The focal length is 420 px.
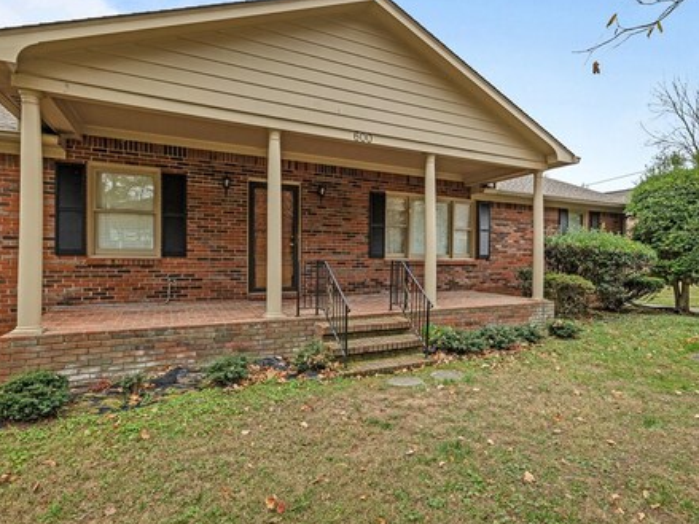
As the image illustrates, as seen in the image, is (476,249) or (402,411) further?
(476,249)

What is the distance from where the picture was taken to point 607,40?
2.92 meters

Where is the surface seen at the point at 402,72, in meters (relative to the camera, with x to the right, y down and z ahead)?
(0.86, -3.03, 6.77)

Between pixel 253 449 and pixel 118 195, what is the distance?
5343 millimetres

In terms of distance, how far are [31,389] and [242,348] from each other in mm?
2146

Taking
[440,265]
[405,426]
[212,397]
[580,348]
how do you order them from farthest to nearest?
1. [440,265]
2. [580,348]
3. [212,397]
4. [405,426]

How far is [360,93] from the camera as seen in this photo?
642 cm

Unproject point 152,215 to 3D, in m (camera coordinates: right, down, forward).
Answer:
(-3.24, -0.76, 7.16)

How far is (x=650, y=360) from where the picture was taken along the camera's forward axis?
5980 millimetres

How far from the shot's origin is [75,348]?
4720 mm

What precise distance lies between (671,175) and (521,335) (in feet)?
22.7

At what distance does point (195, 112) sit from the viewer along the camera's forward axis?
17.7ft

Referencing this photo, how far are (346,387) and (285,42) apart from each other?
183 inches

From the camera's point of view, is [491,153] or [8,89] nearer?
[8,89]

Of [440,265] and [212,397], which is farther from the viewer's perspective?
[440,265]

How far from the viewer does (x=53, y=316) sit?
5759mm

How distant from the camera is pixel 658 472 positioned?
297cm

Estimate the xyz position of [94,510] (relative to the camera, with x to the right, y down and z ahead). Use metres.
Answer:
(-1.55, 1.52, 2.64)

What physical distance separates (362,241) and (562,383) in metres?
4.76

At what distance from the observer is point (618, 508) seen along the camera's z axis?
2555mm

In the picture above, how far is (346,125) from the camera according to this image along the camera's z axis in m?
6.31

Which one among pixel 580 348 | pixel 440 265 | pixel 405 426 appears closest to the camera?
pixel 405 426

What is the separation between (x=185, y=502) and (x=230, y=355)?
2690 mm
